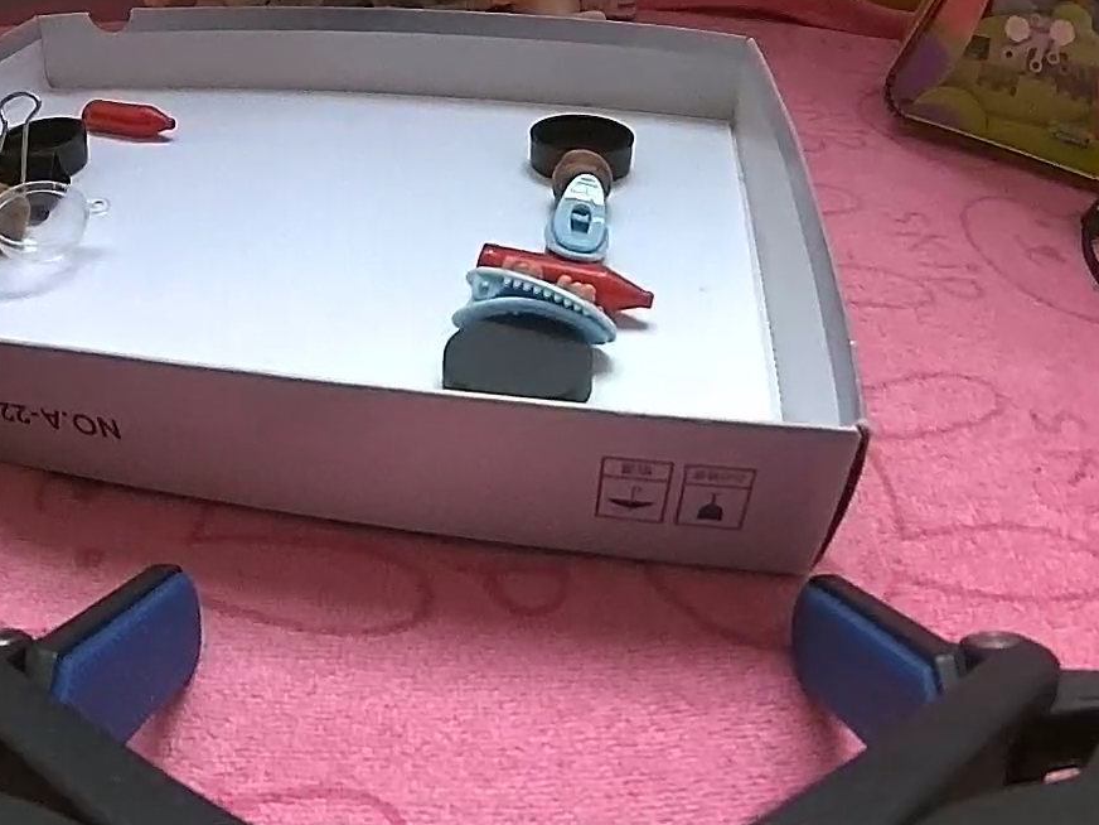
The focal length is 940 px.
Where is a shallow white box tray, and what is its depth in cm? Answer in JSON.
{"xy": [246, 331], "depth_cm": 22.6}
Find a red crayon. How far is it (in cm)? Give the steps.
Position in the image: (610, 290)
Edges: (483, 245), (652, 304)
Span in pixels = √((652 − 483)² + (304 − 245)²) = 179 px
True span ≈ 4.5 cm
Distance = focal length × true span / span in pixels = 940 × 4.5 / 179 = 23.6 cm
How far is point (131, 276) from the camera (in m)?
0.24
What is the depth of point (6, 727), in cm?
6.8
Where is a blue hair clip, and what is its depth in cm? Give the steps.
Position in the image: (498, 290)
Edges: (471, 296), (605, 314)
Span in pixels = √((605 − 471)² + (314 − 296)²) = 135 px
True span ≈ 3.2 cm
Distance = focal length × true span / span in pixels = 940 × 3.2 / 135 = 22.3 cm
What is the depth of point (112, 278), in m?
0.24
